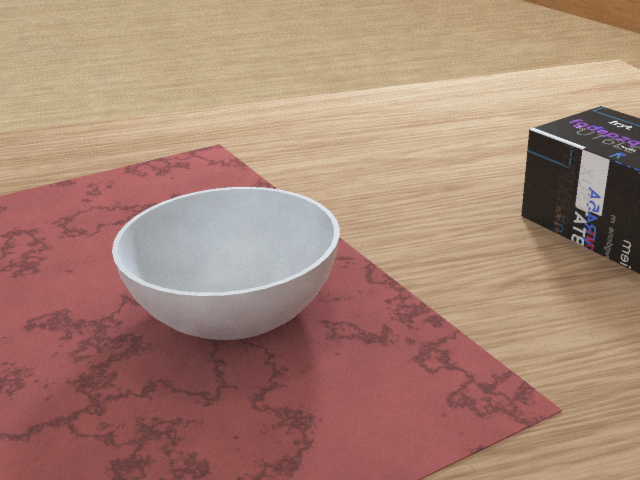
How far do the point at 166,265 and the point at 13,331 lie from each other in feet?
0.320

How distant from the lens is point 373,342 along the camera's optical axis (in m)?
0.452

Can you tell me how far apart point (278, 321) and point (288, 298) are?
2.0 cm

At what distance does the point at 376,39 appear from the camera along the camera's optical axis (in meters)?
3.402

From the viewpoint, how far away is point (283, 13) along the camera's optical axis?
3.887 m

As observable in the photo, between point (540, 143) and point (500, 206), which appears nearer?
point (540, 143)

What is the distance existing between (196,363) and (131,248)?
8.4cm

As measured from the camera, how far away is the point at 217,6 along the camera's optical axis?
4079mm

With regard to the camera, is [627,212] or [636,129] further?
[636,129]

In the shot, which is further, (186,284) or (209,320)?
(186,284)

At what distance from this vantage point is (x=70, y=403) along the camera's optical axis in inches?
16.35

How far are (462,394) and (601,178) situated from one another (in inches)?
7.37

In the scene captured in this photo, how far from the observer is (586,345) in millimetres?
444

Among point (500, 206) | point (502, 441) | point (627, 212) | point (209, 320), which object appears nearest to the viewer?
point (502, 441)

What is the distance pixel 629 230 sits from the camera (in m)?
0.502

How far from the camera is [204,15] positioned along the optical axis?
12.843ft

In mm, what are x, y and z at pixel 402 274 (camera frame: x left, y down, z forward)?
(-53, 22, 517)

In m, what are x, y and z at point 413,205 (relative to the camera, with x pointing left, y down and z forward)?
(-0.071, -0.026, 0.604)

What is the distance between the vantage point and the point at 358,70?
3.022 meters

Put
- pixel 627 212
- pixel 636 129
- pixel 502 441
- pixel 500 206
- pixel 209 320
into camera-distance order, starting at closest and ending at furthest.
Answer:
pixel 502 441
pixel 209 320
pixel 627 212
pixel 636 129
pixel 500 206

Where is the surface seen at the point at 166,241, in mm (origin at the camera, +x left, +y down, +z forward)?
(97, 1, 502)

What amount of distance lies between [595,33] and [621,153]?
311.4 centimetres

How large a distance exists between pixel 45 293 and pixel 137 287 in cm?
12.0
